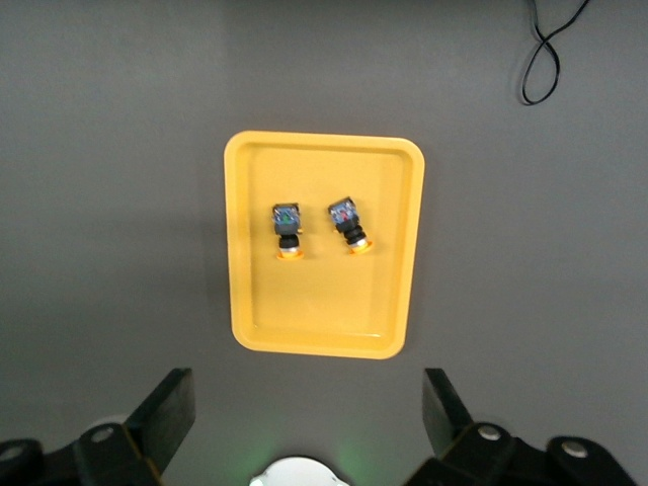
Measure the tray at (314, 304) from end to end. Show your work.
Physical span ≈ 26.9 cm
Edges: (227, 240), (415, 250)
Span in the image = √((415 − 227)² + (250 − 240)²) = 188 px
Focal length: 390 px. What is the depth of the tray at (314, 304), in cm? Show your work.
Distance from the camera = focal length × physical span / span in the image = 390 × 26.9 / 188 = 55.8 cm
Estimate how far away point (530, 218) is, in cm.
55.4
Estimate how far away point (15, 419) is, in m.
0.74
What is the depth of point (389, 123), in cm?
52.6
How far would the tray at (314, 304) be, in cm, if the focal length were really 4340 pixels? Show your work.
Distance from the camera = focal length × physical span / span in the image = 4340 × 26.9 / 188 = 621.0 cm
